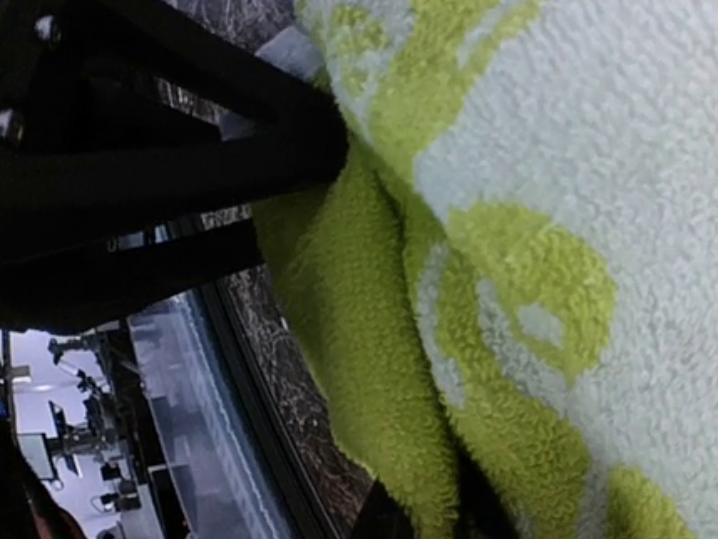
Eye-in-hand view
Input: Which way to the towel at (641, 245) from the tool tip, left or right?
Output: right
